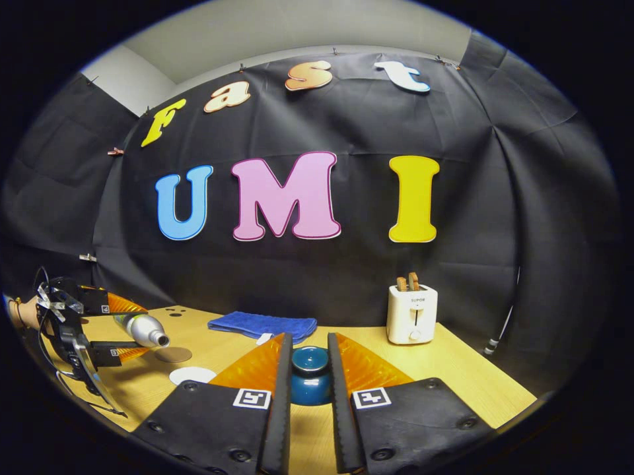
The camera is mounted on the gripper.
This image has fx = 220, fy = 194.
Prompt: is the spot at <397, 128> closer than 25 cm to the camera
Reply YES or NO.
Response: NO.

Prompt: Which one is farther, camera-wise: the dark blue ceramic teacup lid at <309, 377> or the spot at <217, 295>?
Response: The spot at <217, 295>.

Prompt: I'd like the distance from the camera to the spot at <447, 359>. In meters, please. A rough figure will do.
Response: ~0.34 m.

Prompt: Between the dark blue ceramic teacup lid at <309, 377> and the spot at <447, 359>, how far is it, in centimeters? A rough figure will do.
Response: ~47 cm.

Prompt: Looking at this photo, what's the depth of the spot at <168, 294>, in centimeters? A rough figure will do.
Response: ~84 cm.

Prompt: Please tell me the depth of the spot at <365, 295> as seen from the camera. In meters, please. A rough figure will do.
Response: ~0.69 m.

